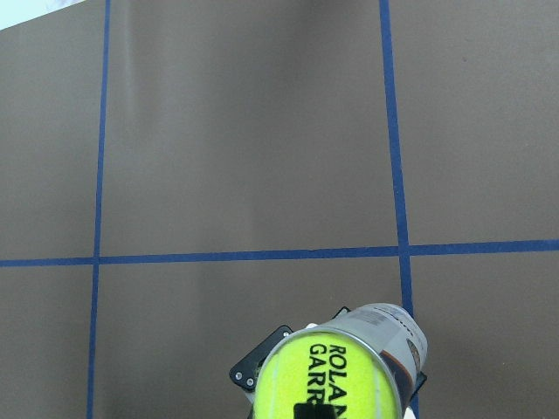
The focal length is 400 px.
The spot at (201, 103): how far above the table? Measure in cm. About 0.0cm.
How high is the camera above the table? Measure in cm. About 41.9cm.
